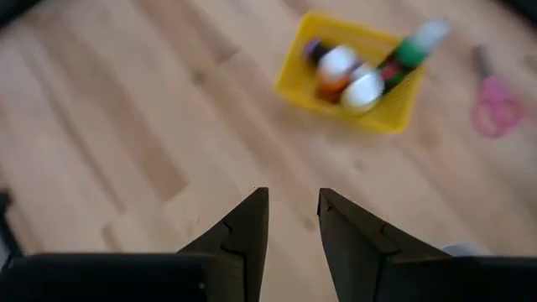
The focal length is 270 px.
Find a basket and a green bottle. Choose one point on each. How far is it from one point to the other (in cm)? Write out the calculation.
Basket: pixel (373, 43), depth: about 33.5 cm
Green bottle: pixel (414, 49), depth: about 28.9 cm
Difference in the image plane: about 3.7 cm
Depth difference = 33.5 - 28.9 = 4.6 cm
Straight-line distance = sqrt(difference in the image plane^2 + depth difference^2) = sqrt(3.7^2 + 4.6^2) = 5.9 cm
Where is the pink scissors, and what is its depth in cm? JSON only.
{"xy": [498, 109], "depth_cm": 34.2}
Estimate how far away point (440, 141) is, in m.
0.34
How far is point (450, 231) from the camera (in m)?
0.32
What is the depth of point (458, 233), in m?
0.32
